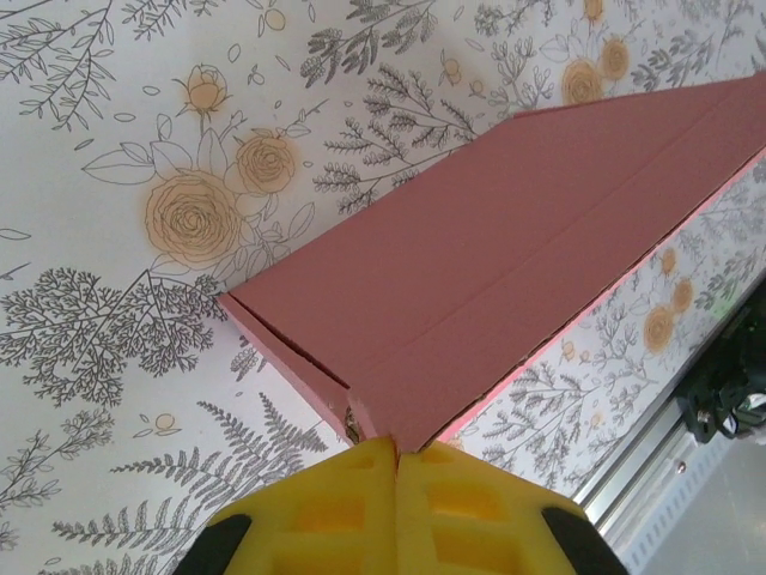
Give me the fingertip distance to the thin cardboard paper box at (395, 320). Measure in centimetres. Number only.
3.9
